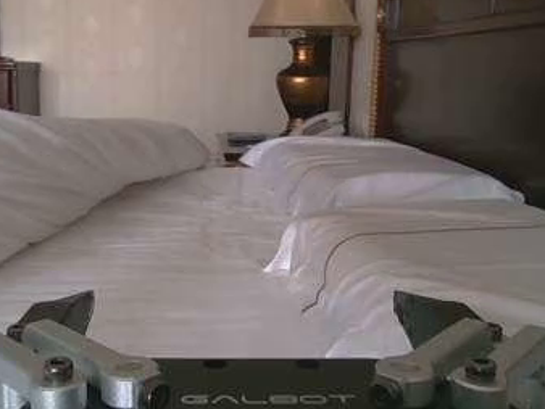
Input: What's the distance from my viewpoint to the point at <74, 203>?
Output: It's roughly 112 centimeters from the lens.
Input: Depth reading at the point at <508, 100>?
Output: I'd estimate 126 centimeters.
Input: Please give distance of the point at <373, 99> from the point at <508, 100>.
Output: ~93 centimeters
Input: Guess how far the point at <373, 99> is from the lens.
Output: Approximately 218 centimeters.
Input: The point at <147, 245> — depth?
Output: 108 centimeters.
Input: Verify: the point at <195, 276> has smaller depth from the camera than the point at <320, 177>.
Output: Yes.
